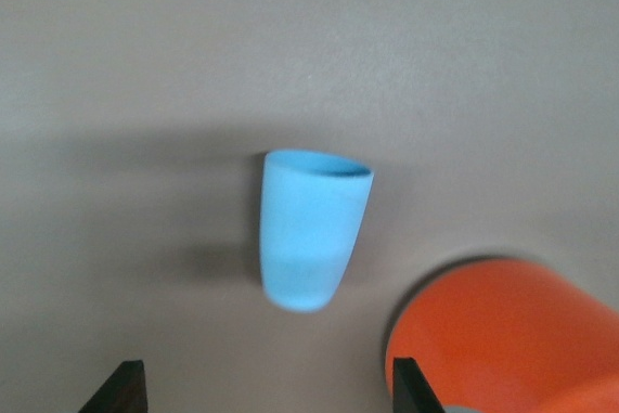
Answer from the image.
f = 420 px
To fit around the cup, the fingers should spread 7.0 centimetres.
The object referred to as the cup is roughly 12.3 centimetres long.
